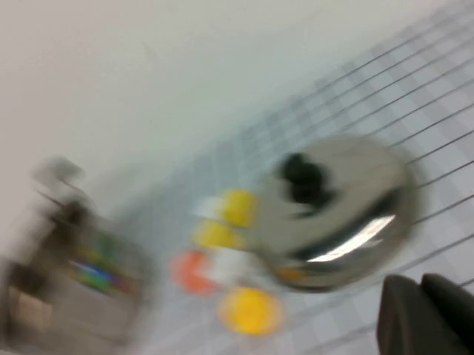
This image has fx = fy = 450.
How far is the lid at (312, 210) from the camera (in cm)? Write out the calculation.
True span ≈ 18.7 cm
Edge pixels: (256, 243), (400, 161)
Apparent span = √((400 - 256)² + (243 - 161)²) = 166 px
Depth = focal length · true span / apparent span = 450 · 18.7 / 166 = 50.7 cm
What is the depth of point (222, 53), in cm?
68.5
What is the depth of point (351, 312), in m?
0.41
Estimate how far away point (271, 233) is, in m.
0.52
